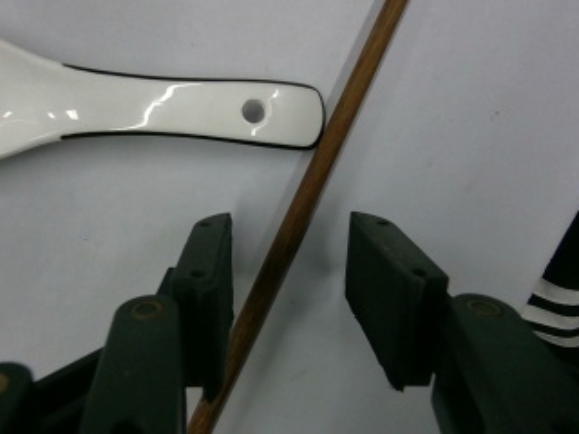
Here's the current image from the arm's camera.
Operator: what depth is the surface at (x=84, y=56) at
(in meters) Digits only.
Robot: 0.105
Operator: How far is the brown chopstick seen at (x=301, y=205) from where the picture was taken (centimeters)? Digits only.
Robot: 11.5
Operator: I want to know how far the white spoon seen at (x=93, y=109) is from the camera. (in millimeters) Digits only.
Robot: 97
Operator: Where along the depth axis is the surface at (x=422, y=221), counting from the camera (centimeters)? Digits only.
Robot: 11.9
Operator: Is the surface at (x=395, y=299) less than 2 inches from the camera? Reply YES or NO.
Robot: NO
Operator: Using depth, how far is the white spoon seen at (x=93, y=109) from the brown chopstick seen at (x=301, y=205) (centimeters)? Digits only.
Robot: 6.2
